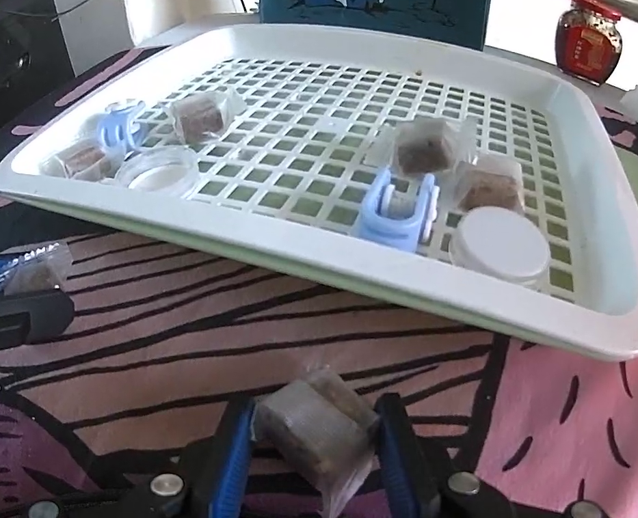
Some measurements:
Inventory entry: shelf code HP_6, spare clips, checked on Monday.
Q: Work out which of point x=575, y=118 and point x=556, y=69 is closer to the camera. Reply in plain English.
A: Looks like point x=575, y=118.
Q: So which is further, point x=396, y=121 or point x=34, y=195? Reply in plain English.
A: Point x=396, y=121, it's more distant.
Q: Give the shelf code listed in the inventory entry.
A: The shelf code is HP_6.
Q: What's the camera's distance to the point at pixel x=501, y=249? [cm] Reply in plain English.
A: It's roughly 14.2 centimetres from the lens.
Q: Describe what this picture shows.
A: A gripper holds a small brown item in clear wrapping above a pink and black patterned cloth, in front of a white slatted tray with more wrapped items, blue clips and round plastic pieces.
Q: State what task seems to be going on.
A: The gripper seems to be picking up or moving small wrapped items near a tray.
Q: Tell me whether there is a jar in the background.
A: Yes, there is one.
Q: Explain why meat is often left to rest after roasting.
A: Resting helps the meat hold on to its juices when it is cut.
